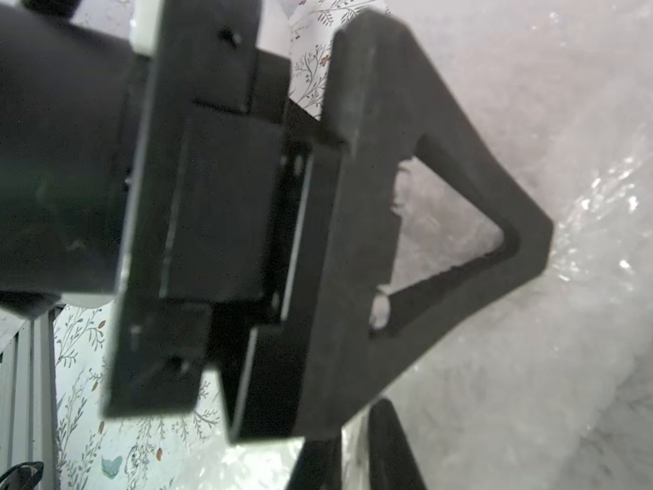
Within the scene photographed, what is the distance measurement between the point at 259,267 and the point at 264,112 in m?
0.029

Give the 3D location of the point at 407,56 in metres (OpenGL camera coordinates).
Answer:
(0.017, 0.036, -0.074)

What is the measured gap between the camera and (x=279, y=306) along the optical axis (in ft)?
0.256

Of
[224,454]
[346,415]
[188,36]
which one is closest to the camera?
[188,36]

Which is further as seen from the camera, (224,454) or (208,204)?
(224,454)

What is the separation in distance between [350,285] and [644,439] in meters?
0.134

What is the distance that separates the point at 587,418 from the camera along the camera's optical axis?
14.8 cm

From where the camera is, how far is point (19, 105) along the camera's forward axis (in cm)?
7.1

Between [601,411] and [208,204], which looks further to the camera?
[601,411]

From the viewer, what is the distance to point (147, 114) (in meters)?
0.065

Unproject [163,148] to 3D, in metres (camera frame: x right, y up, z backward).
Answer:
(-0.028, 0.016, -0.067)

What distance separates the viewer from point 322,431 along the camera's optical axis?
9.0 centimetres

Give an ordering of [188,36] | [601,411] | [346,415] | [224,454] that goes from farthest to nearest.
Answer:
[224,454] → [601,411] → [346,415] → [188,36]

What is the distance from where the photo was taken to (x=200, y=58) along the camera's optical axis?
2.55 inches

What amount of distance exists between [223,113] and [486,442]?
0.166 metres

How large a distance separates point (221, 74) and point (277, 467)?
8.31 inches

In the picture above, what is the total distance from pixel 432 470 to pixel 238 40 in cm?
18.0

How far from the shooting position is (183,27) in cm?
6.3

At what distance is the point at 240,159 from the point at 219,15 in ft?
0.077

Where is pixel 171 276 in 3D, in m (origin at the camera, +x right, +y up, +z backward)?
(-0.028, -0.005, -0.074)

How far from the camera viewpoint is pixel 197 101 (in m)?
0.067

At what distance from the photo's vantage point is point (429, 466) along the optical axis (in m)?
0.179
